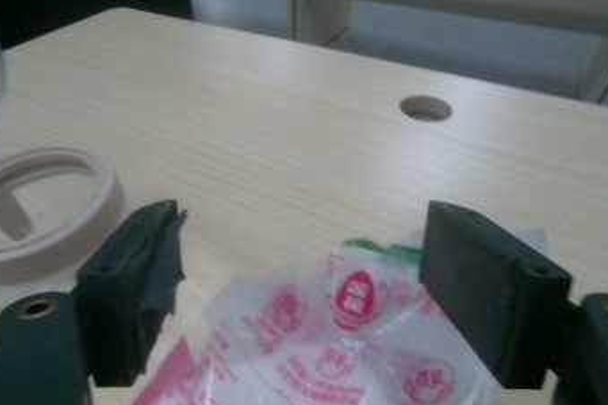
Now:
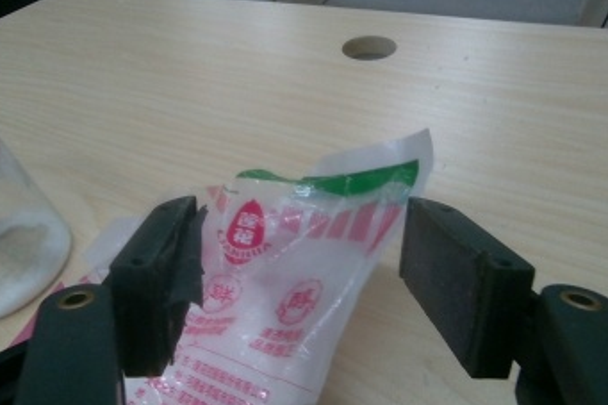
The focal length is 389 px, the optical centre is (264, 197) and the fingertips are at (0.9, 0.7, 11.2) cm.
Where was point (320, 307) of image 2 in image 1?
[458, 393]
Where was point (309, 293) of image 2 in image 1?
[438, 374]
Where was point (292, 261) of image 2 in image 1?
[408, 335]
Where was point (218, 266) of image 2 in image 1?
[329, 330]
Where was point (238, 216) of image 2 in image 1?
[346, 283]
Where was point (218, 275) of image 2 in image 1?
[330, 340]
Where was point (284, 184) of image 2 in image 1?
[392, 258]
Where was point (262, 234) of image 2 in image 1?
[372, 304]
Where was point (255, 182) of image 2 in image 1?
[363, 252]
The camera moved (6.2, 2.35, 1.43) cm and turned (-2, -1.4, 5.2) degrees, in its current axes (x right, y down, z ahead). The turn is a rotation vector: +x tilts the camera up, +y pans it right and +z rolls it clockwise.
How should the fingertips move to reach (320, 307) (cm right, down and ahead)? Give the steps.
Same point in image 1: (458, 393)
Lens distortion: small
With the camera's turn undone = (458, 393) rotated by (2, 1.4, -5.2) degrees = (483, 360)
Parallax in x = 483 - 320 = 163 px
Pixels from centre = 483 - 264 = 219 px
Depth = (focal length · move right - pixels from centre · move ahead) / parallax = (389 · 6.2 - 219 · 1.43) / 163 = (2411.8 - 313.17) / 163 = 2098.63 / 163 = 12.9 cm
Right of the camera = (x - centre x) · depth / focal length = (320 - 264) · 12.9 / 389 = 1.9 cm
Down from the camera = (y - centre y) · depth / focal length = (307 - 197) · 12.9 / 389 = 3.6 cm
From the fingertips = (right, down, depth) - fingertips = (1.9, 3.6, 12.9) - (0.9, 0.7, 11.2) = (1.0, 2.9, 1.7) cm
Would the fingertips close on that exact spot? no
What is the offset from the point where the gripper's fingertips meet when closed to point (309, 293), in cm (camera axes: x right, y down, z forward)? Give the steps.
Same point in image 1: (438, 374)
Lens distortion: small
With the camera's turn undone = (438, 374) rotated by (2, 1.4, -5.2) degrees = (462, 343)
Parallax in x = 462 - 309 = 153 px
Pixels from centre = 462 - 264 = 198 px
Depth = (focal length · move right - pixels from centre · move ahead) / parallax = (389 · 6.2 - 198 · 1.43) / 153 = (2411.8 - 283.14) / 153 = 2128.66 / 153 = 13.9 cm
Right of the camera = (x - centre x) · depth / focal length = (309 - 264) · 13.9 / 389 = 1.6 cm
Down from the camera = (y - centre y) · depth / focal length = (293 - 197) · 13.9 / 389 = 3.4 cm
From the fingertips = (right, down, depth) - fingertips = (1.6, 3.4, 13.9) - (0.9, 0.7, 11.2) = (0.7, 2.7, 2.7) cm
Would the fingertips close on that exact spot? no
